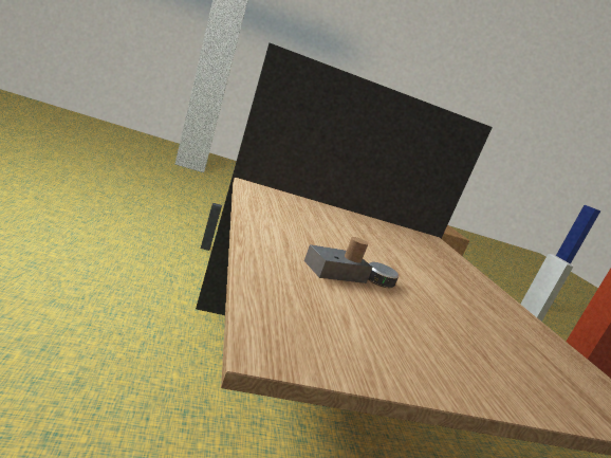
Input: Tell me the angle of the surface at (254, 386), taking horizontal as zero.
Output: approximately 90 deg
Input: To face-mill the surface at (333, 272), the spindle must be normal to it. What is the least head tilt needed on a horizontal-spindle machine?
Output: approximately 0 deg
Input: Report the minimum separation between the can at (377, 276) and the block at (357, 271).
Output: approximately 0.016 m
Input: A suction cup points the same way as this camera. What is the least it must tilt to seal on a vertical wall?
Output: approximately 16 deg
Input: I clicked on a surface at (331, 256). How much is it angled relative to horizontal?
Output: approximately 1 deg
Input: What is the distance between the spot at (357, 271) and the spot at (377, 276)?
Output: approximately 0.066 m
